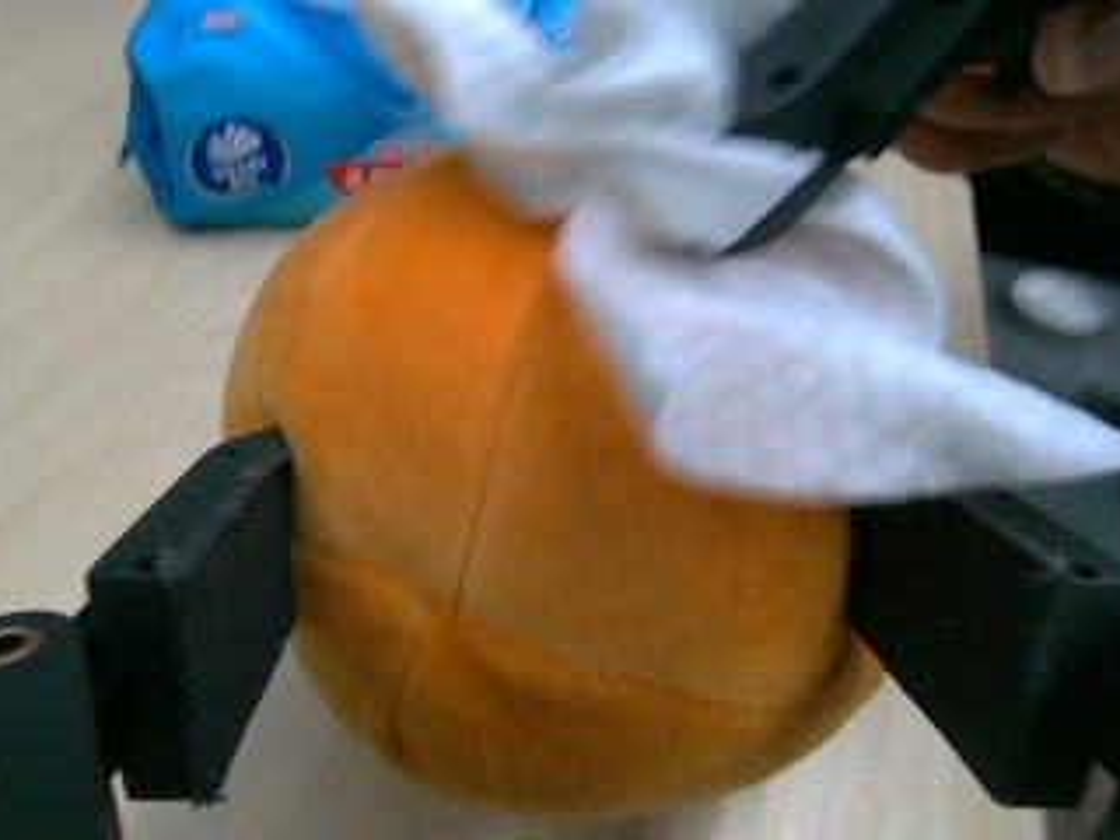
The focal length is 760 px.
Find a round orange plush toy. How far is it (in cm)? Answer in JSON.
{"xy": [575, 638], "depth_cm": 9.5}
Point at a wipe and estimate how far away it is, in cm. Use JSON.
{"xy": [796, 390], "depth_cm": 8.1}
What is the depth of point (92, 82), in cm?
38.9
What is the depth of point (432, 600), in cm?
8.2
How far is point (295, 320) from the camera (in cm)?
8.8
